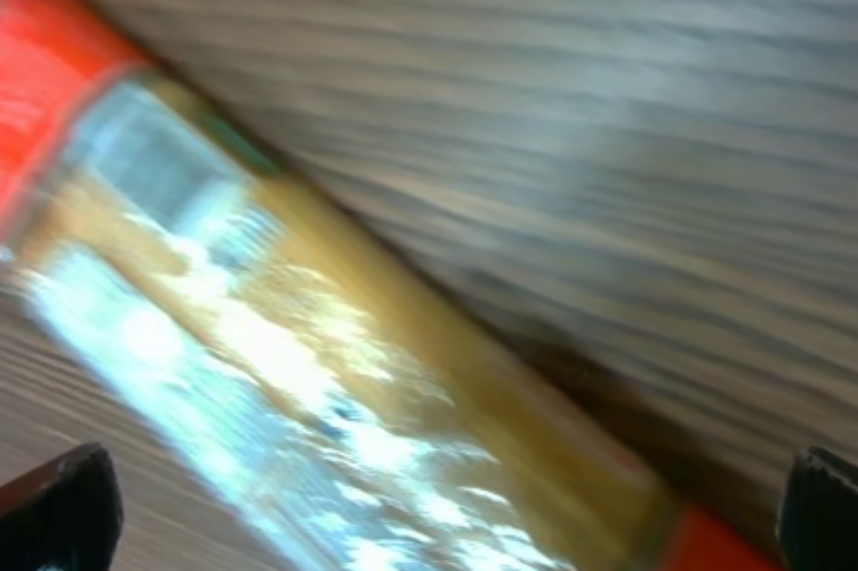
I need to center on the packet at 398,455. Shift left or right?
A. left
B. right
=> A
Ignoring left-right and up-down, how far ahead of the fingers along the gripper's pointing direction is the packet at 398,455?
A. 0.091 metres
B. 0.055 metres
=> B
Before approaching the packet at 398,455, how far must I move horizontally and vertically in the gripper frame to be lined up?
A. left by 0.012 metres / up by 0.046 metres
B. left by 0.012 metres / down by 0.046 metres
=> B
